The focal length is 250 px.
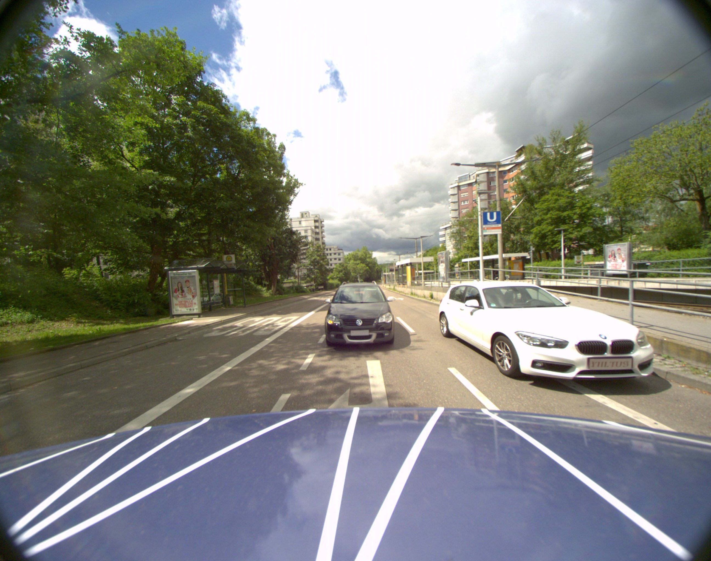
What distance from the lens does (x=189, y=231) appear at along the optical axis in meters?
17.7

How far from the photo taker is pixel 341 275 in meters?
71.1

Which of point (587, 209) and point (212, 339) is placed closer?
point (212, 339)

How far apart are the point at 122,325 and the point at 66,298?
3415mm

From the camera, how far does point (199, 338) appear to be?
8141mm

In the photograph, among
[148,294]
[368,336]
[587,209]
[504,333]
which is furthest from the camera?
[587,209]

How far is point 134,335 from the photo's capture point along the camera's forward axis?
27.1ft

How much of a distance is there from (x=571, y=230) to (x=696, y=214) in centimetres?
1386

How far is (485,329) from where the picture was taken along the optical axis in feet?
14.0

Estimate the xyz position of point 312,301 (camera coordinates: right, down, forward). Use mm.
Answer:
(-4084, 1635, 22877)

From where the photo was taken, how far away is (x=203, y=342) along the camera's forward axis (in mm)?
7512

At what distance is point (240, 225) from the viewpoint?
15.0 metres

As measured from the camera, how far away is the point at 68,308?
37.6ft

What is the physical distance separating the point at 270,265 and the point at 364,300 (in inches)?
926

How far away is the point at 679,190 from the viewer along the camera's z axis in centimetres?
2467

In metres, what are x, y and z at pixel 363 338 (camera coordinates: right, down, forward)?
(0.14, 1.16, 5.22)

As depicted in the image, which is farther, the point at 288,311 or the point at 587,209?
the point at 587,209

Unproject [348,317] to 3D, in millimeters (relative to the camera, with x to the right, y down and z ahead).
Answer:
(-194, 773, 5698)

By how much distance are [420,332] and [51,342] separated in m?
11.4

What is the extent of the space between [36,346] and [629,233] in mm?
69052

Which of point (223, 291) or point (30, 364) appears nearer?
point (30, 364)

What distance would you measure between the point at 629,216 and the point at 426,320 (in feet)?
187

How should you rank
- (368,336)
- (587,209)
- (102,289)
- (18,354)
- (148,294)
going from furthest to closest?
(587,209) > (148,294) > (102,289) > (18,354) > (368,336)
